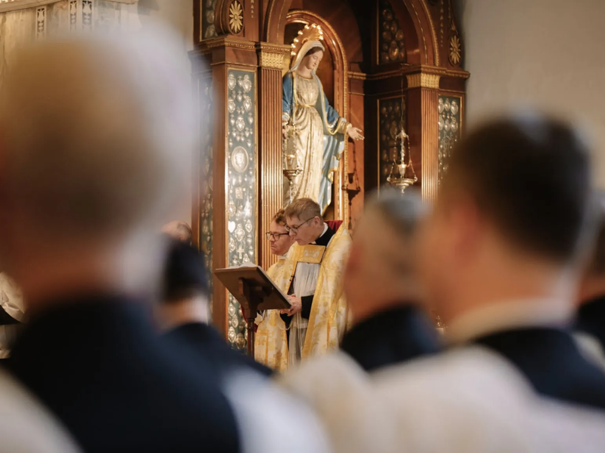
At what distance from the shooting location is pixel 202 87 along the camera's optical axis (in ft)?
32.5

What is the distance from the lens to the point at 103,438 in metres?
1.00

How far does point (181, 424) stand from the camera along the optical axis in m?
1.04

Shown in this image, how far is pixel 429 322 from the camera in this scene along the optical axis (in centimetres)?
248

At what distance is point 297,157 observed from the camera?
1070 centimetres

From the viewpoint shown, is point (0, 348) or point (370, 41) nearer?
point (0, 348)

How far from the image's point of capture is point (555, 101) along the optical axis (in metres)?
11.3

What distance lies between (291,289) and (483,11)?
6.01m

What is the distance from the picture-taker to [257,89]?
10.0 meters

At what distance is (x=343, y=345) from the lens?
2.28 metres

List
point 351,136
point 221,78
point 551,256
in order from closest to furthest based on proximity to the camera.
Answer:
point 551,256 < point 221,78 < point 351,136

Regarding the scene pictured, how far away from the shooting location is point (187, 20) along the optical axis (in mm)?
10044

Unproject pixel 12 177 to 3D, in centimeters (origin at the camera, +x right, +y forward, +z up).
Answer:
(-34, 106, 6)

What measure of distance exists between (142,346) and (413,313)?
128cm

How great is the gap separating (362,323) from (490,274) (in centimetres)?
83

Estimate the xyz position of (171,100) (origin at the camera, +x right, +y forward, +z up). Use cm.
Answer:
(-16, 112, 15)

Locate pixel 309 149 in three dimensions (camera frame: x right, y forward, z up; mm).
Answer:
(84, 11001, 927)

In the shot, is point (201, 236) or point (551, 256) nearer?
point (551, 256)

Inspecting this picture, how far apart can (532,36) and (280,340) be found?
593 cm

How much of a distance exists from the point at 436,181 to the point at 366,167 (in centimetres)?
97

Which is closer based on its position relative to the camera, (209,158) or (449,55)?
(209,158)

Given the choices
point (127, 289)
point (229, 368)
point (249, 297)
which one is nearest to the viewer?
point (127, 289)

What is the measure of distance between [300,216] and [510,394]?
19.5ft
